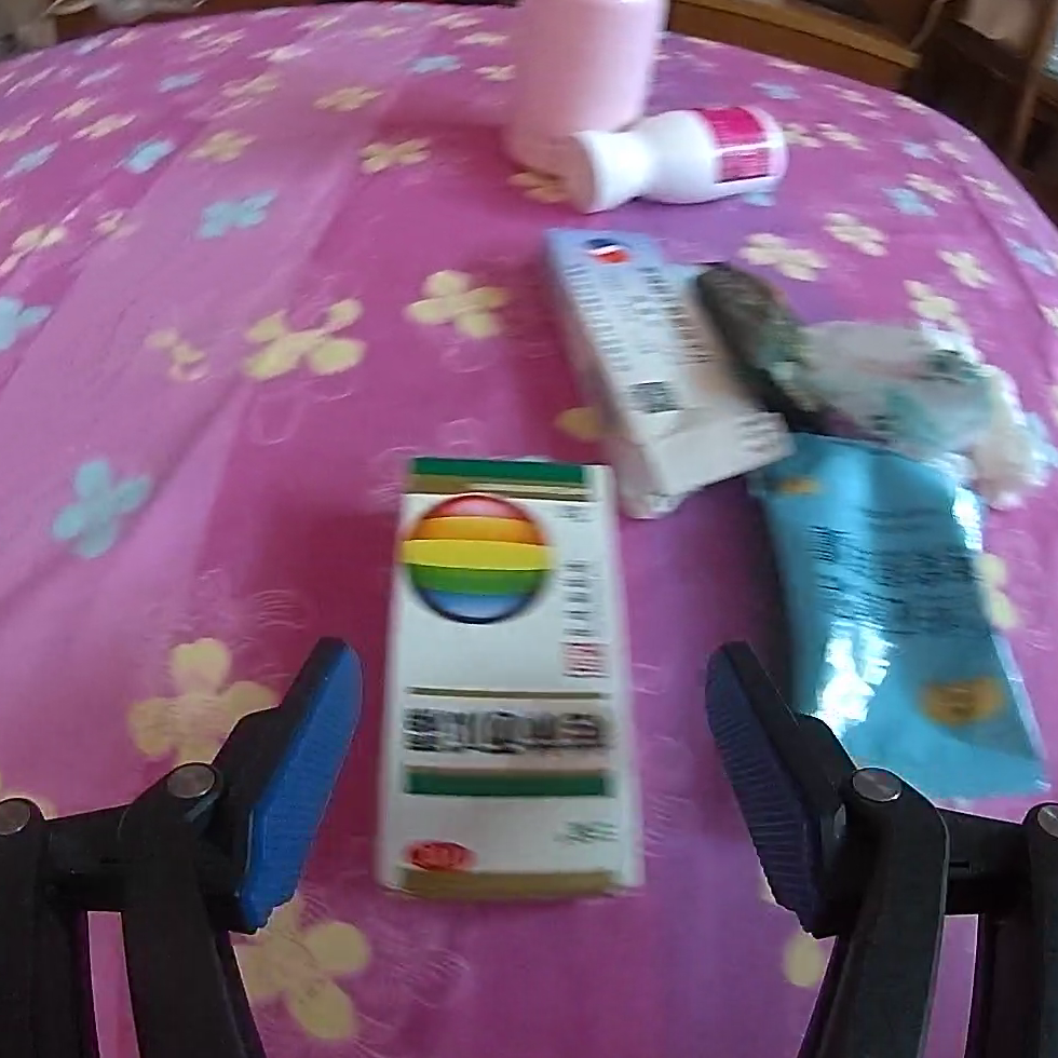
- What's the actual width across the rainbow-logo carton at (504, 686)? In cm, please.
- Around 5.1 centimetres across.
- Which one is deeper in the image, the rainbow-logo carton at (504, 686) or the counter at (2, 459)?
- The counter.
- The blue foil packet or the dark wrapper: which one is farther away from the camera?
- The dark wrapper is the farther one.
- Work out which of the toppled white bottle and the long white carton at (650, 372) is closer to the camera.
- The closer one is the long white carton.
